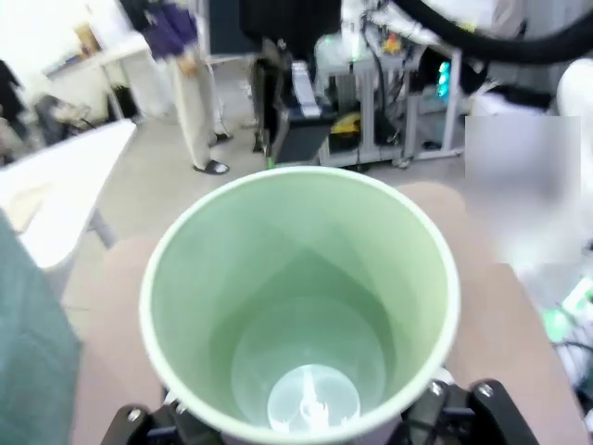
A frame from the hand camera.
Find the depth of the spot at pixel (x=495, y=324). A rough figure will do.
34 centimeters
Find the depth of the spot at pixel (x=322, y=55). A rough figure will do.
169 centimeters
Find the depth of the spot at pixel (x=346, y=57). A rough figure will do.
161 centimeters
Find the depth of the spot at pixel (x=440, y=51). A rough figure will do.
187 centimeters
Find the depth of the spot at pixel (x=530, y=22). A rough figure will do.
177 centimeters
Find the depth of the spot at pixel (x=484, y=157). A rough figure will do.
180 centimeters
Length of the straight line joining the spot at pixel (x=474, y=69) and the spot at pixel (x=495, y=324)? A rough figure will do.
242 centimeters
